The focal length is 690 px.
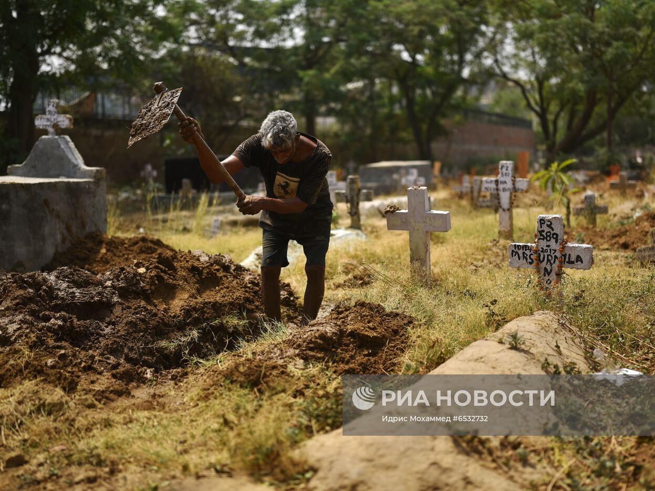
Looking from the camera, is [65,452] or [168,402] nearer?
[65,452]

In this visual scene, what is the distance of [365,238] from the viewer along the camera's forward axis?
9491 millimetres

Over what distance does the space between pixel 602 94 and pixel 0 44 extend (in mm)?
21376

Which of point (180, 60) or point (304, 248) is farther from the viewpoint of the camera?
point (180, 60)

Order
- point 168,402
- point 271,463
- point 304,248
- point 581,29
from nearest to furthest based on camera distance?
point 271,463
point 168,402
point 304,248
point 581,29

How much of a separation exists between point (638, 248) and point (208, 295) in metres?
4.57

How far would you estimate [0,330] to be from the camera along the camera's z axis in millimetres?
4528

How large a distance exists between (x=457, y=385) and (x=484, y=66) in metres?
26.2

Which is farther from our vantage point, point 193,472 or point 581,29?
point 581,29

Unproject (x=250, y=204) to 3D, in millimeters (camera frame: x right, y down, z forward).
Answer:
(-521, -282, 4688)

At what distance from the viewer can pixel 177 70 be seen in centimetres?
2268

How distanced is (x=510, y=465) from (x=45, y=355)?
114 inches

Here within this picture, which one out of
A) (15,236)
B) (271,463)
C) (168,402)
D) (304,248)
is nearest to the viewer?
(271,463)

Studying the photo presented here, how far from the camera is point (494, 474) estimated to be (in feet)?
9.36

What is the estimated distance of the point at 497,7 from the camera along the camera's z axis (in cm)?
2801

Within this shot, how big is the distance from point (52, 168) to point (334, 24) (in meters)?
20.0

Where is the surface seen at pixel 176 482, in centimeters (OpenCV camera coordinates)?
(-64, 101, 295)

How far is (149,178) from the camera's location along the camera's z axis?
2144 cm

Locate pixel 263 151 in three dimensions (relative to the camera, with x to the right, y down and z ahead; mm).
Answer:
(-468, -693, 5078)

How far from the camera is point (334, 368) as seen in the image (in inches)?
158

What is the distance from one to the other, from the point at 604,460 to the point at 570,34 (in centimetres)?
2361

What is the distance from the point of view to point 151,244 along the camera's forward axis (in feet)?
22.6

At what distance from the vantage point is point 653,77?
2448 cm
